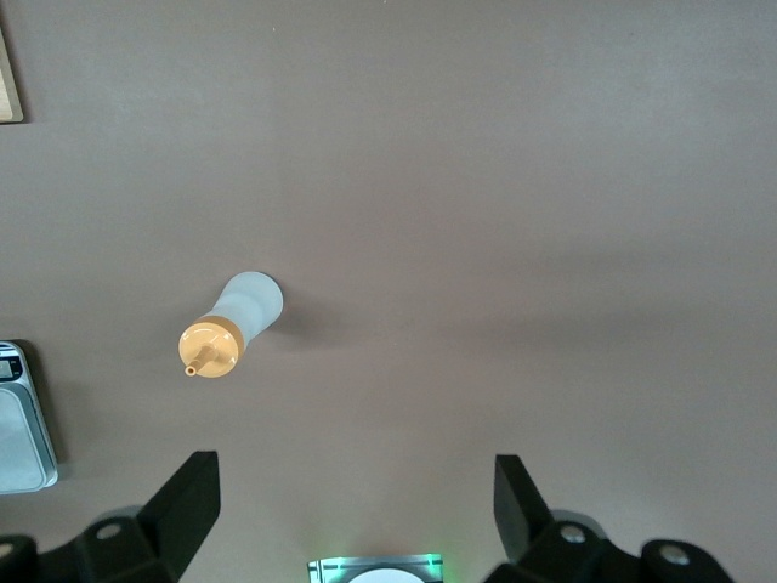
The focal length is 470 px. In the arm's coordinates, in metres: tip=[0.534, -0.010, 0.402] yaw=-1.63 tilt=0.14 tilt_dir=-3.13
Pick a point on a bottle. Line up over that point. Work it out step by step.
Bottle: at (237, 321)
Going straight down, the gripper lands at: (374, 258)
Offset right in the image ≈ -0.126 m
Offset up in the image ≈ -0.033 m
Image right, in the arm's axes = (cos(yaw), sin(yaw)) = (cos(-1.63), sin(-1.63)) = (-0.059, -0.998)
Image up, in the arm's axes = (-sin(yaw), cos(yaw)) = (0.998, -0.059)
Move = offset right × image right + offset up × image up = -0.126 × (-0.059, -0.998) + (-0.033) × (0.998, -0.059) = (-0.026, 0.128) m
Goal = tip + move = (0.534, -0.010) + (-0.026, 0.128) = (0.508, 0.118) m
Length of the move = √((-0.026)² + 0.128²) = 0.131 m
Lined up to begin with (within 0.02 m)? 0.131 ≥ 0.02, so no
